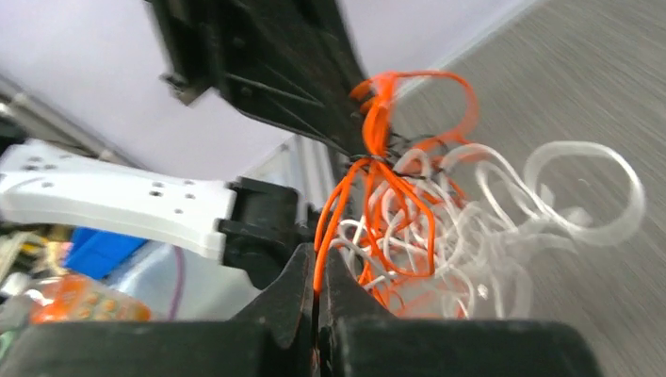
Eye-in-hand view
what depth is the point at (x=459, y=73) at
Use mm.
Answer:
533 millimeters.
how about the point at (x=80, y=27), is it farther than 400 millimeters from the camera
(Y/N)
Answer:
Y.
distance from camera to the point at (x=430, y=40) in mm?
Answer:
637 millimeters.
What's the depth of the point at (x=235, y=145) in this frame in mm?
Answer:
708 millimeters.
